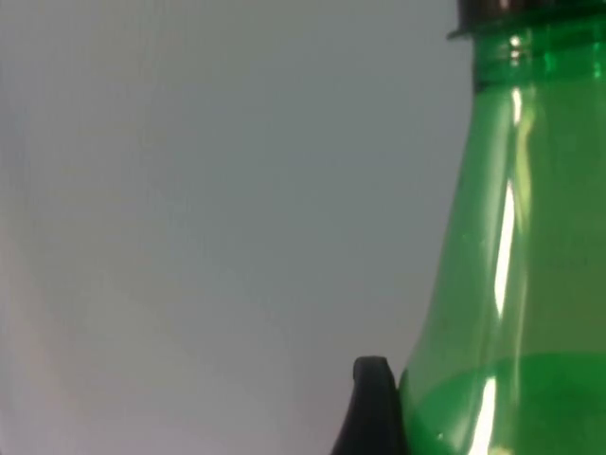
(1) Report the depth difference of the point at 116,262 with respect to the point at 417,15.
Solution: 5cm.
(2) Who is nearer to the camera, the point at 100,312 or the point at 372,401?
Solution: The point at 372,401.
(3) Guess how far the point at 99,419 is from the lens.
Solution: 29cm.
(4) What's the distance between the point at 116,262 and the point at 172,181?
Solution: 5cm.
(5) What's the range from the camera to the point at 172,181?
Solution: 24cm.
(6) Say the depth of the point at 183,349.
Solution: 27cm.
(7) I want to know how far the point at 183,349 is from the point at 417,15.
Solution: 17cm.
